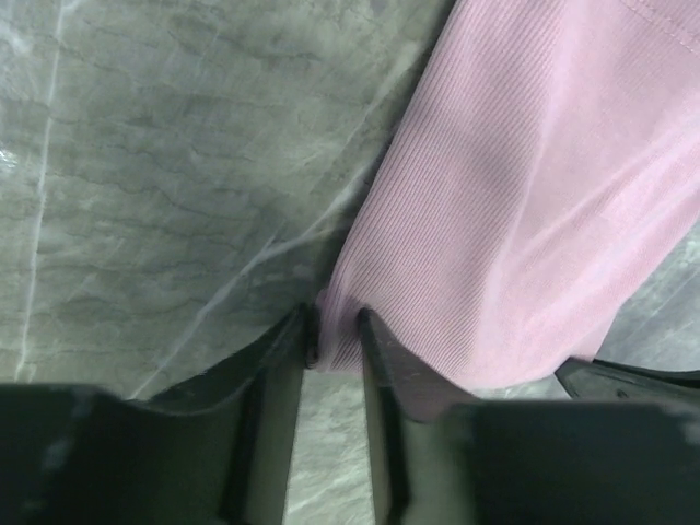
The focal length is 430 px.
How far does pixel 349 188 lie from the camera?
136mm

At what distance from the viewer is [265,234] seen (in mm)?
130

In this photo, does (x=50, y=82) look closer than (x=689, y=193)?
Yes

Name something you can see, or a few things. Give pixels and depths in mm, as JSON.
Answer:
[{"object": "pink cloth", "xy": [513, 209], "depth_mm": 152}]

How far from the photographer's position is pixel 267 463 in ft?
0.284

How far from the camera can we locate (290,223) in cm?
13.2

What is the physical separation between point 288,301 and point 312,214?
3.2 centimetres

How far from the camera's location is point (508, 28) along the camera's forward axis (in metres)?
0.123

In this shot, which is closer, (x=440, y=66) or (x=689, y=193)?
(x=440, y=66)

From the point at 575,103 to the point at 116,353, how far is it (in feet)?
0.556

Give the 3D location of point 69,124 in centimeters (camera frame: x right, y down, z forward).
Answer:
(-6.1, -3.1, 9.3)

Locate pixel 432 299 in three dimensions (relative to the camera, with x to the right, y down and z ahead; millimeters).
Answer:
(31, 13, 159)

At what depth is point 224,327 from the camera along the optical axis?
0.456ft

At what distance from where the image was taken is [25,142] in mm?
91

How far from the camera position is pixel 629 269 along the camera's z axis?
0.222 m

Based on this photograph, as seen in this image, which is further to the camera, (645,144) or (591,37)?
(645,144)

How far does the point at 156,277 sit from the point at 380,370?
0.228ft

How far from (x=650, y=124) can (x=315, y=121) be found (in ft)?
0.440
